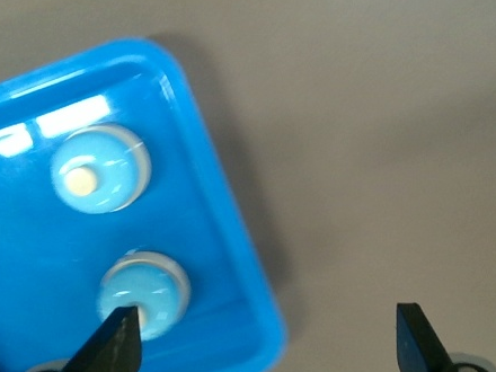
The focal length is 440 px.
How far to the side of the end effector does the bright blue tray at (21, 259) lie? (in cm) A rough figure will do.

left: 20

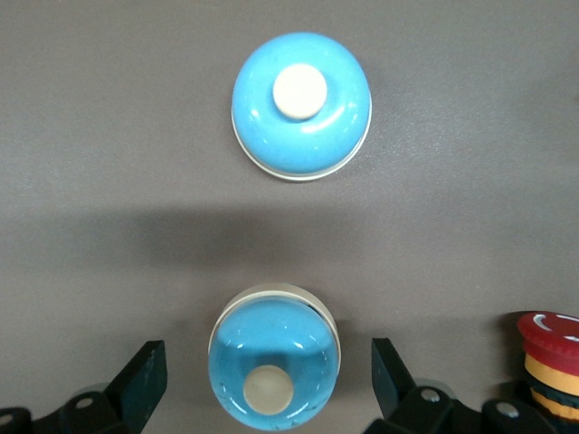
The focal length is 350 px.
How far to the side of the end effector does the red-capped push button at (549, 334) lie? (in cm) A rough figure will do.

right: 12

